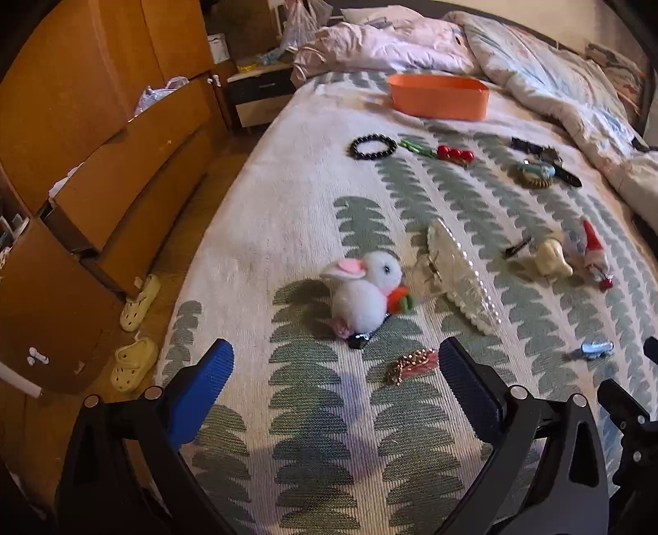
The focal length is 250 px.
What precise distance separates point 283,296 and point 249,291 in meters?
0.034

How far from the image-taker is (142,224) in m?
0.667

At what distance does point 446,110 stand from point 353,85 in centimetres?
30.6

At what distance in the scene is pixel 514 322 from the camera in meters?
0.160

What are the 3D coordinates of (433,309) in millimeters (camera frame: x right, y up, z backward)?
(77, -31, -177)

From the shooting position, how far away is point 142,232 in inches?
26.48

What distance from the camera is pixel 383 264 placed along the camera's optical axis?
0.160 m

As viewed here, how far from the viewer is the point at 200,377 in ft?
0.257

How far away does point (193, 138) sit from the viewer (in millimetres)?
867

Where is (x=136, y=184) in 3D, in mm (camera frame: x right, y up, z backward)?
(-592, 255, -575)

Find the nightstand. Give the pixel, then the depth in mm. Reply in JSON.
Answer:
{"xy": [263, 95], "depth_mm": 1204}

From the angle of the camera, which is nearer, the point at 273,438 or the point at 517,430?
the point at 517,430

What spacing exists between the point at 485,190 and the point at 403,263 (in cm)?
15.5

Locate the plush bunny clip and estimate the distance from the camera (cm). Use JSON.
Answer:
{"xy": [366, 288], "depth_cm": 15.4}

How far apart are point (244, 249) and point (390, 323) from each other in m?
0.155

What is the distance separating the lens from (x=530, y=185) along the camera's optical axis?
0.241m

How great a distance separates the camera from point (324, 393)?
0.472 ft

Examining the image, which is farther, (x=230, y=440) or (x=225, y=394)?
(x=225, y=394)

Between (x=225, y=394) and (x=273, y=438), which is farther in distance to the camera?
(x=225, y=394)
